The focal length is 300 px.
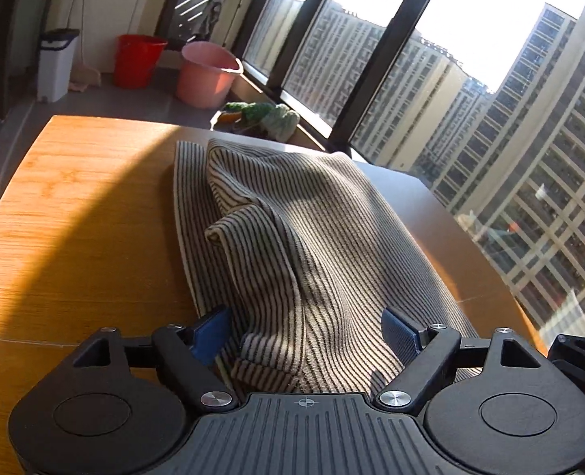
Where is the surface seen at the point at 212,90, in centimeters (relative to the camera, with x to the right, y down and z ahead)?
(-48.8, -88.2, 162.6)

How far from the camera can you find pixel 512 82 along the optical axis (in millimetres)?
757

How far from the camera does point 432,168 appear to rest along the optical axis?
1082 millimetres

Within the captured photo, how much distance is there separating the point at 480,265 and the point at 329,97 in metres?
1.323

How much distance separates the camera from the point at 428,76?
1.019 meters

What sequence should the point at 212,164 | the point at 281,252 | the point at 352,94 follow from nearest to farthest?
the point at 281,252
the point at 212,164
the point at 352,94

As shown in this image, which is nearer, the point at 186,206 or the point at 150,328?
the point at 150,328

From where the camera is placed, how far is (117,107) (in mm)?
1350

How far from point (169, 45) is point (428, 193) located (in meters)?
2.153

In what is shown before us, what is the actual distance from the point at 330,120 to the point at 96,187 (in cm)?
142.5

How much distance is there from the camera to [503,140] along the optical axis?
0.838 meters

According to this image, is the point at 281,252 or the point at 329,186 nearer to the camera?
the point at 281,252

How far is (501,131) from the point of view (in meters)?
0.835

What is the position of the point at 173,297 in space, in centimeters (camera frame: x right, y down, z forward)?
(-7.0, 3.6, 16.8)

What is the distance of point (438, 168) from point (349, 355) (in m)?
1.117

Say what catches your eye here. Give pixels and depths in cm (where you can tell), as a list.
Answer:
- pink bucket [207,75]: 154.6 cm
- black-and-white striped garment [304,229]
- white bin [57,63]
- red bucket [138,61]: 145.1 cm
- wooden table [81,213]: 18.1 cm

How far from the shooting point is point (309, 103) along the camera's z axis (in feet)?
5.150

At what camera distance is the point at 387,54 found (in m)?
1.089
